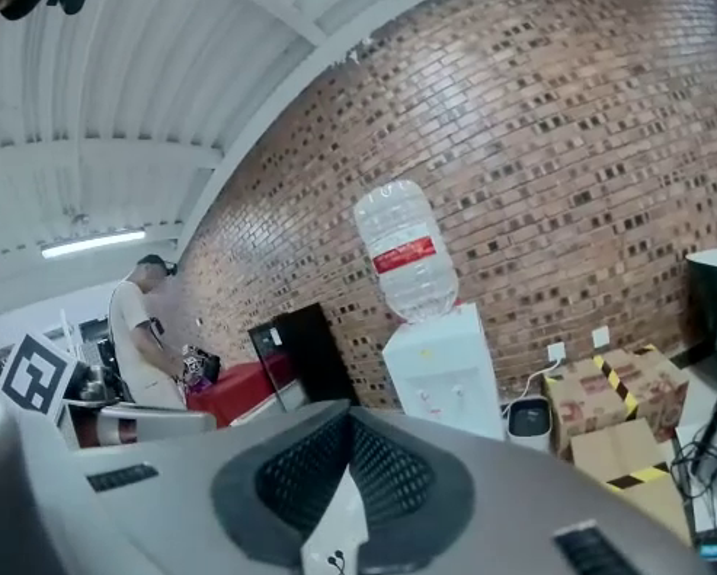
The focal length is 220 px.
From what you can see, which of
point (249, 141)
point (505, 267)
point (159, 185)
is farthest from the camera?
point (159, 185)

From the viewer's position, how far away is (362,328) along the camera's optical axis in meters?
1.40

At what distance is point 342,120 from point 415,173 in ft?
1.88

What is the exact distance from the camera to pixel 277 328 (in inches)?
46.49

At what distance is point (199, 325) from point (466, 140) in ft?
12.60

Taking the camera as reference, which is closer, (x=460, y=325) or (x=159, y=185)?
(x=460, y=325)

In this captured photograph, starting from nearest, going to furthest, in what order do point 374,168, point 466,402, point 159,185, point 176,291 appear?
point 466,402 → point 374,168 → point 159,185 → point 176,291

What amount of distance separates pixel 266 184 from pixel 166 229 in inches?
91.99

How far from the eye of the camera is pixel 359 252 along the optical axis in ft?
4.22

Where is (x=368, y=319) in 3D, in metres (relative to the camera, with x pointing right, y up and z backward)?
(0.065, -0.201, -1.363)

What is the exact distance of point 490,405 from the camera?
0.53m

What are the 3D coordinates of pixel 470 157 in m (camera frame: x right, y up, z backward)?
(0.524, 0.603, -0.890)

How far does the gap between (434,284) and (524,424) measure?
86.7 centimetres

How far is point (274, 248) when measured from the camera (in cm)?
163.8

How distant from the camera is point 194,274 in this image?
2.63 metres

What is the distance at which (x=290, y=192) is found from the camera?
1.44 m

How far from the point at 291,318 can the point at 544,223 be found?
1384 millimetres

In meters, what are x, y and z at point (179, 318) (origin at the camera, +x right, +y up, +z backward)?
(-3.482, -0.568, -3.490)

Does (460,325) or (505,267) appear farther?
(505,267)

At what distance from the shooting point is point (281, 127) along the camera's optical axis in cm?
135.0

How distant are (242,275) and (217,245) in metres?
0.56

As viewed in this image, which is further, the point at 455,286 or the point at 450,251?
the point at 450,251

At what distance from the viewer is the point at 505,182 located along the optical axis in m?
0.84
